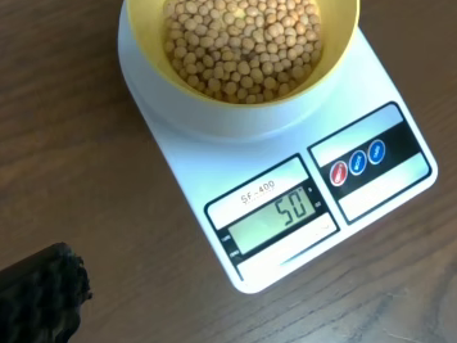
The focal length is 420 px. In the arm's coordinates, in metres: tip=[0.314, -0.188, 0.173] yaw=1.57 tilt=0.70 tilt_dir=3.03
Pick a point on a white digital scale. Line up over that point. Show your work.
White digital scale: pixel (286, 190)
Going straight down, the gripper lands at: (254, 247)
Gap right in the picture ≈ 0.019 m
Gap up in the picture ≈ 0.034 m
Picture right, in the arm's axes = (cos(yaw), sin(yaw)) = (cos(1.57), sin(1.57)) = (0.001, 1.000)
Picture up, in the arm's axes = (-sin(yaw), cos(yaw)) = (-1.000, 0.001)
Move = gap right × picture right + gap up × picture up = 0.019 × (0.001, 1.000) + 0.034 × (-1.000, 0.001) = (-0.034, 0.019) m
Target = tip + move = (0.314, -0.188) + (-0.034, 0.019) = (0.280, -0.169) m
Distance to move = √((-0.034)² + 0.019²) = 0.039 m
Lined up before the move (within 0.02 m)? 0.039 ≥ 0.02, so no
